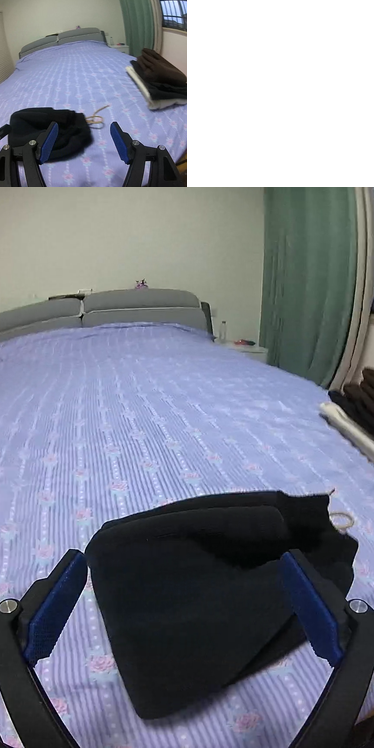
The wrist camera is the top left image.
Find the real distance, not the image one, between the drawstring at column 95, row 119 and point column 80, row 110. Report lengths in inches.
Somewhere around 2.7 in.
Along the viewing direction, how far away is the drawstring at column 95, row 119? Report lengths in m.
Somewhere near 0.304 m.
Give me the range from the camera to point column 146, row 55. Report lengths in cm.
About 37.2 cm from the camera.
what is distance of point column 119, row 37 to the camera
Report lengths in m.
Maybe 2.169 m.
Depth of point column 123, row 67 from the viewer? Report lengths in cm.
Around 65.2 cm.
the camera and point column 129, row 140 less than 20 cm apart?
yes
